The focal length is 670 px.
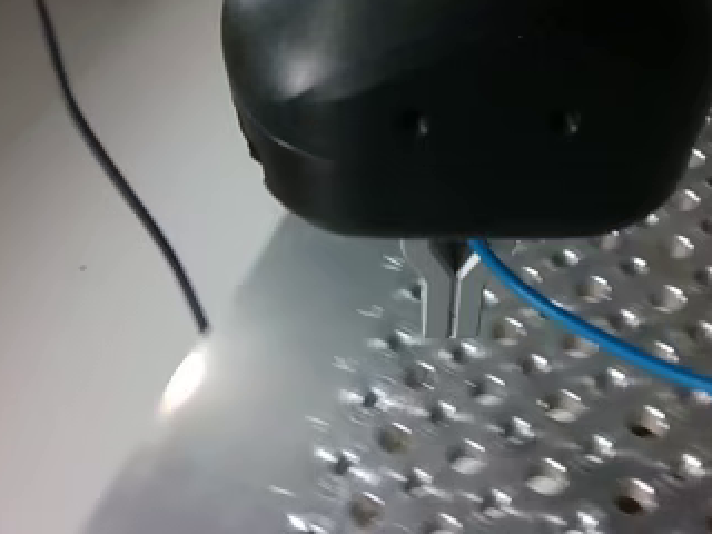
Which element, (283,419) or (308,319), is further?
(308,319)

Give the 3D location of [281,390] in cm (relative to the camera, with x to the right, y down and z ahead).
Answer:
(-2.2, 3.6, 19.7)

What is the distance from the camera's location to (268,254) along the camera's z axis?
0.24 metres

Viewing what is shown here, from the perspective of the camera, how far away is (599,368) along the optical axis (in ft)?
0.58

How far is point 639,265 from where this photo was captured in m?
0.20

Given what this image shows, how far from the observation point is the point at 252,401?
0.20 m

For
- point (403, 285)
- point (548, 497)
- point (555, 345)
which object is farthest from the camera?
point (403, 285)

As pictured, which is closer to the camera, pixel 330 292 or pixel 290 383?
pixel 290 383

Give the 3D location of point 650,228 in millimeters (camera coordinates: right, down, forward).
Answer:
(90, -12, 203)

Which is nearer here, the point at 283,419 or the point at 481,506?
the point at 481,506

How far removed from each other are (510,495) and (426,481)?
0.02 metres

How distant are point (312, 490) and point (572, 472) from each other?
0.07 metres

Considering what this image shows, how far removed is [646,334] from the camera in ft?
0.59

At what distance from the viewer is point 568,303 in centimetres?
19.2

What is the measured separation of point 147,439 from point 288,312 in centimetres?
5.5

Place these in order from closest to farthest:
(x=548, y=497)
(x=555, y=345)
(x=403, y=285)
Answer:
(x=548, y=497)
(x=555, y=345)
(x=403, y=285)

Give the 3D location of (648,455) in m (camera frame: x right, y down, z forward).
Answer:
(0.070, 0.045, 0.158)

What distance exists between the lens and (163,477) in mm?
187

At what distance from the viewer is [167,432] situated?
197mm

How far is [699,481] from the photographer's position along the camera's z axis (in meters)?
0.15

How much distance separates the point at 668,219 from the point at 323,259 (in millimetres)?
110

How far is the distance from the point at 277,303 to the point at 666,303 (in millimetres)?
118

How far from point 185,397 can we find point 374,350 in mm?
58
